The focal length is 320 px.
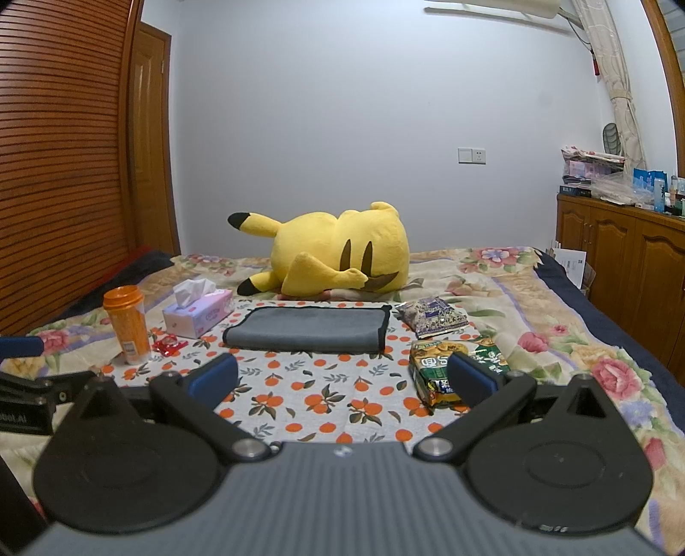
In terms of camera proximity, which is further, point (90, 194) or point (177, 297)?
point (90, 194)

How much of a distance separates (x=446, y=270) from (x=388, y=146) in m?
1.056

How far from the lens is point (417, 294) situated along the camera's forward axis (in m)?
0.839

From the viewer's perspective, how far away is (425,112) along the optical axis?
5.399 feet

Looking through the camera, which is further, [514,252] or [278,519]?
[514,252]

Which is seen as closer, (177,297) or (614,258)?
(177,297)

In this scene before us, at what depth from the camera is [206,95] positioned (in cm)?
176.1

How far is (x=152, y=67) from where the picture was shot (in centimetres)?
150.1

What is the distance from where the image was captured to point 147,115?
157.6cm

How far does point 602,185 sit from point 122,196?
2.188m

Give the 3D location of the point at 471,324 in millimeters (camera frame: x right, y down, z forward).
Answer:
(263, 91, 617)

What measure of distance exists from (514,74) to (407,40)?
702 mm

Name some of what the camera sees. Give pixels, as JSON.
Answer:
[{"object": "green snack bag", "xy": [441, 372]}]

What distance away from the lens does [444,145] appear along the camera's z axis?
1.691 meters

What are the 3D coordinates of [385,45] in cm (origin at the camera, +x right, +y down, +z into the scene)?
(25.1, -144.3, 153.7)

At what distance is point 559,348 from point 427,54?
1818 millimetres

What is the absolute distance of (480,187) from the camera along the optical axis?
1732 mm

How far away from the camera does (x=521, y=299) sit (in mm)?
753
